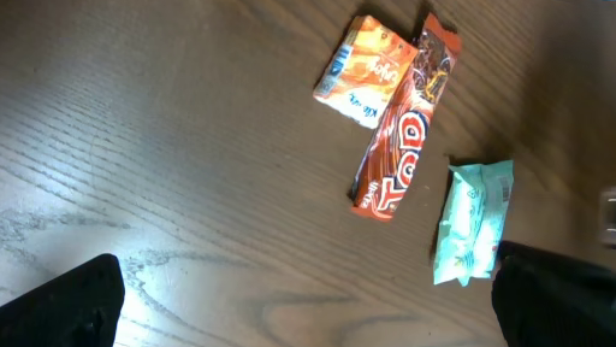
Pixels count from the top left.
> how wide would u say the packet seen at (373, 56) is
5.3 cm
